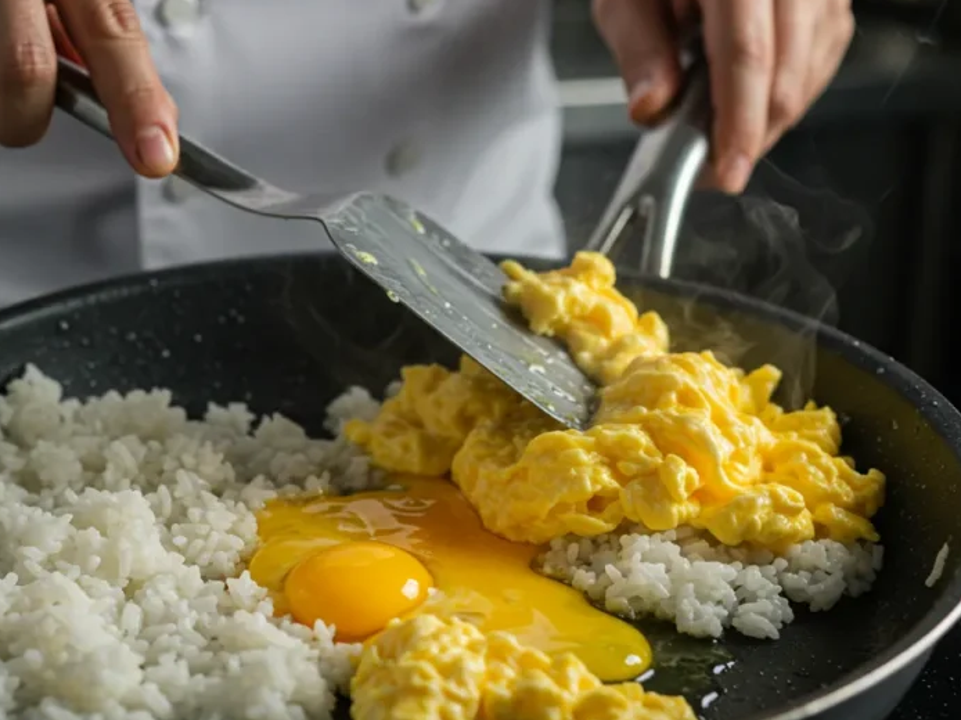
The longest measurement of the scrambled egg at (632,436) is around 144 millimetres.
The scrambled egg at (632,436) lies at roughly 652 millimetres from the camera.
